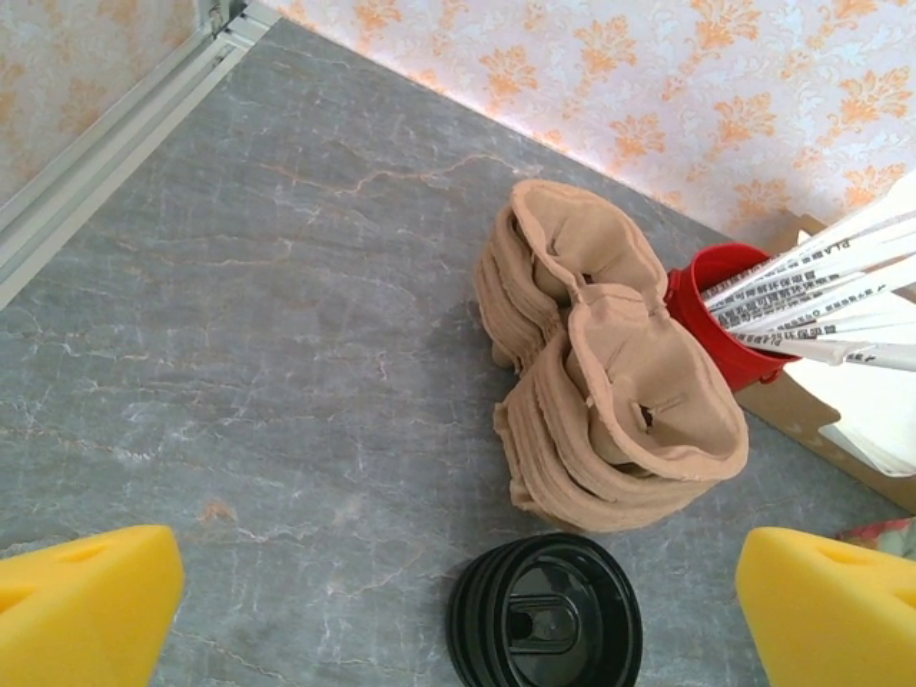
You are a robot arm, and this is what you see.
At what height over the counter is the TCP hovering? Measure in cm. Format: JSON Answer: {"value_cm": 26.2}
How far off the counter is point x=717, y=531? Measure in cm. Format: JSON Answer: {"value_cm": 0.0}
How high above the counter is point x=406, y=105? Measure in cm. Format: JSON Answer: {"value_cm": 0.0}
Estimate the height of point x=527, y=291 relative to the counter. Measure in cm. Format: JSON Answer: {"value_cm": 10.2}
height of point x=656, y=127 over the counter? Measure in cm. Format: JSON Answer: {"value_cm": 5.4}
